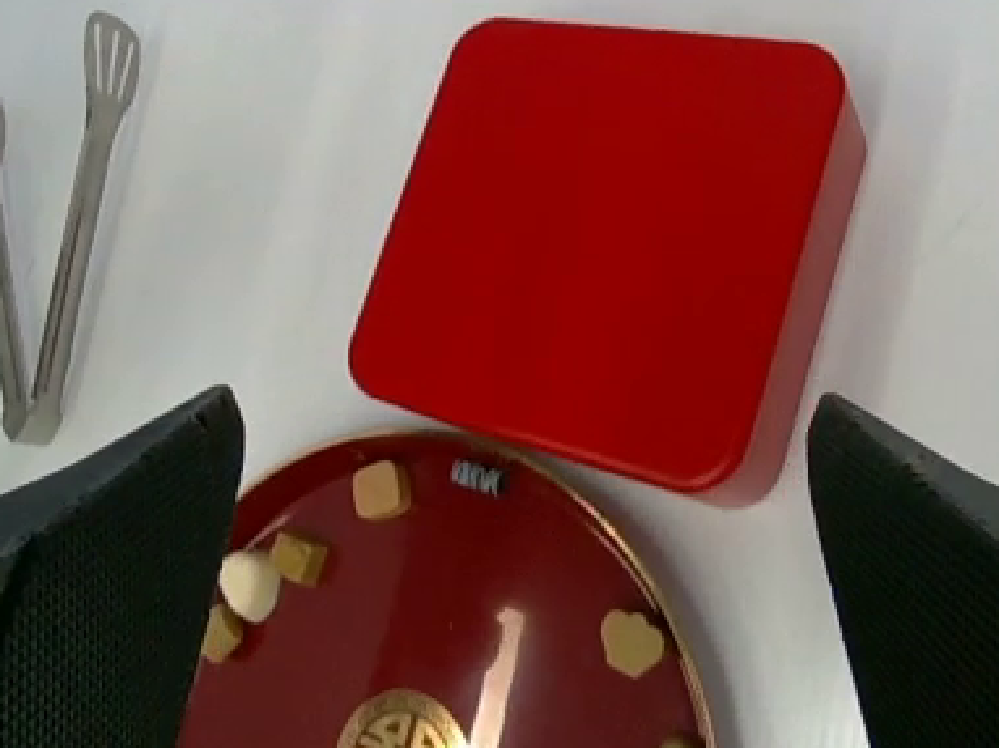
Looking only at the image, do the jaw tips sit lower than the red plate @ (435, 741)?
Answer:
no
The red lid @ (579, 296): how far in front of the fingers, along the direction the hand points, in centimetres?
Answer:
18.2 centimetres
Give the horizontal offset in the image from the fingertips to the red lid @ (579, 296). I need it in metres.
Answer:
0.018 metres to the right
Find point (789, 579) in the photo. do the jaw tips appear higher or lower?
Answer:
higher
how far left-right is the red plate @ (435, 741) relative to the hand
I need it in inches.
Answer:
1.7 inches to the left
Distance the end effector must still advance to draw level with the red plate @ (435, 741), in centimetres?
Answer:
5.5 centimetres
